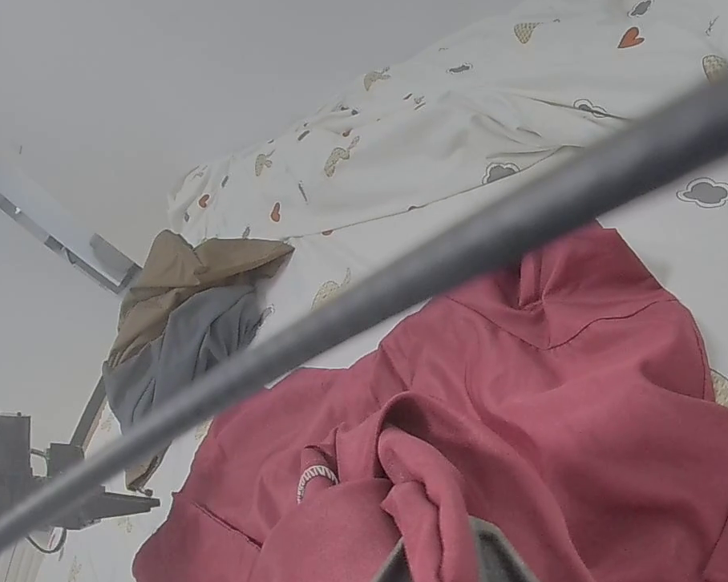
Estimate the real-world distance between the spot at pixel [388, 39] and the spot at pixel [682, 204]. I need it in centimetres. about 83.6 centimetres
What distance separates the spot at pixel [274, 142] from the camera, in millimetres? about 1061 millimetres
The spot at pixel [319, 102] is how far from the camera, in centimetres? about 109.3 centimetres
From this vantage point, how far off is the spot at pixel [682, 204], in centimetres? about 27.5 centimetres
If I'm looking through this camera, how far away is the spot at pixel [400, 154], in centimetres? about 57.1 centimetres
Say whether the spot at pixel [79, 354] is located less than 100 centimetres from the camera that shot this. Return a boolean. false
